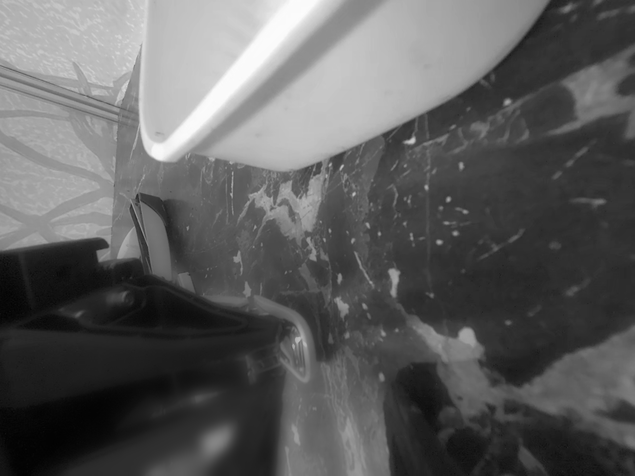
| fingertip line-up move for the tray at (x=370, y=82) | 0.012 m right, 0.090 m up. |
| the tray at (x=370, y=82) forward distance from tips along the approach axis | 0.017 m. |
